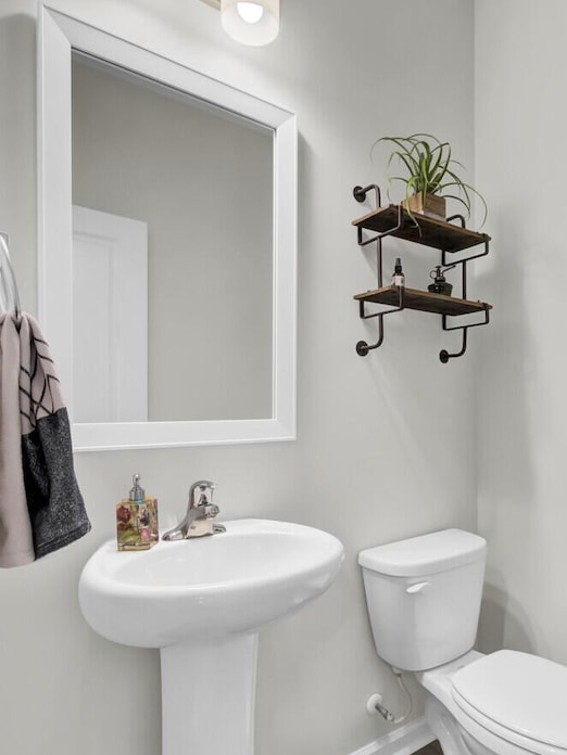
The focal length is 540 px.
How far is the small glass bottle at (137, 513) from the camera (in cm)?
114.4
